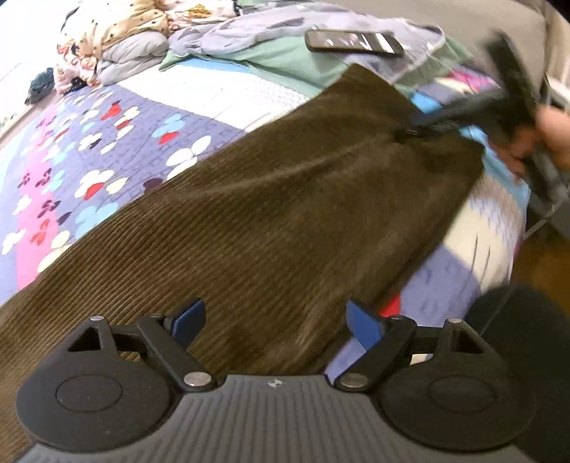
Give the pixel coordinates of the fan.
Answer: There isn't a fan in this view.
Checking: how far is the spot at pixel [293, 51] from my camera right now?
Answer: 388 mm.
what is distance of the flower-patterned bedspread at [106, 142] to the camera
Answer: 418 mm.
Relative to the camera, is the phone nearer than the spot at pixel [276, 199]?
Answer: No.
What's the camera depth reading for the spot at pixel [402, 229]?
Answer: 213 mm.
